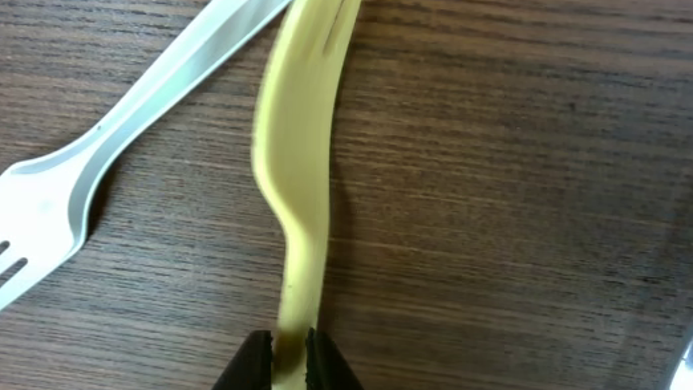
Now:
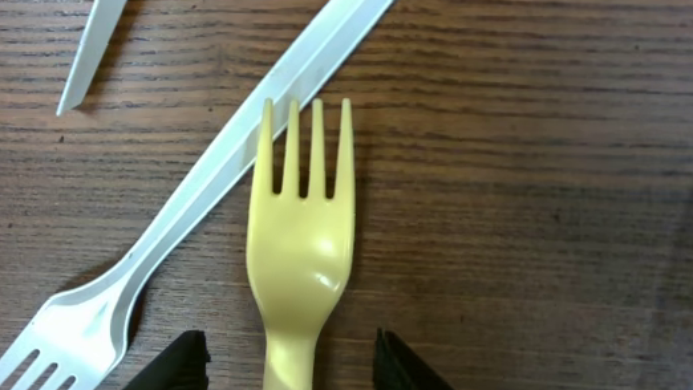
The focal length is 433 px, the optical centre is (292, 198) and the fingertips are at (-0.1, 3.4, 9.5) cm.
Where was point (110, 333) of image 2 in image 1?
[68, 214]
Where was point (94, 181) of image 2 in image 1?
[51, 31]
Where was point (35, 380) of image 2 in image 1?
out of view
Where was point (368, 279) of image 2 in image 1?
[352, 167]
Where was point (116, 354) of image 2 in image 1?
[74, 239]
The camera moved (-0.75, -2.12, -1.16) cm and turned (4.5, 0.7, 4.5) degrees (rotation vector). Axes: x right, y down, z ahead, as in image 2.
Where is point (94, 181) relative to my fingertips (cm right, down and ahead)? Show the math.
Same point in image 1: (51, 31)
Lens distortion: small
Without the rotation = (51, 31) rotated by (-4.5, -0.7, -4.5) degrees = (39, 87)
Disparity in y = 87 - 181 = -94 px
Pixels from centre = 87 - 198 = -111 px
Depth = (focal length * move down - pixels from centre * move ahead) / disparity = (433 * (-2.12) - (-111) * (-1.16)) / (-94) = (-917.96 - 128.76) / (-94) = -1046.72 / (-94) = 11.1 cm
Right of the camera = (x - centre x) * depth / focal length = (94 - 292) * 11.1 / 433 = -5.1 cm
Down from the camera = (y - centre y) * depth / focal length = (181 - 198) * 11.1 / 433 = -0.4 cm
From the fingertips = (right, down, depth) - fingertips = (-5.1, -0.4, 11.1) - (-0.1, 3.4, 9.5) = (-5.0, -3.8, 1.6) cm
If I closed now, would that point be between the fingertips? no
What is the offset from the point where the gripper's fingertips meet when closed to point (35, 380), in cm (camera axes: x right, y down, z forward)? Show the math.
Same point in image 1: out of view, so can't triangulate
Estimated depth ≈ 13.0 cm
Right of the camera = (x - centre x) * depth / focal length = (35 - 292) * 13.0 / 433 = -7.7 cm
Down from the camera = (y - centre y) * depth / focal length = (380 - 198) * 13.0 / 433 = 5.5 cm
From the fingertips = (right, down, depth) - fingertips = (-7.7, 5.5, 13.0) - (-0.1, 3.4, 9.5) = (-7.6, 2.1, 3.5) cm
If I closed now, would that point be between the fingertips? no
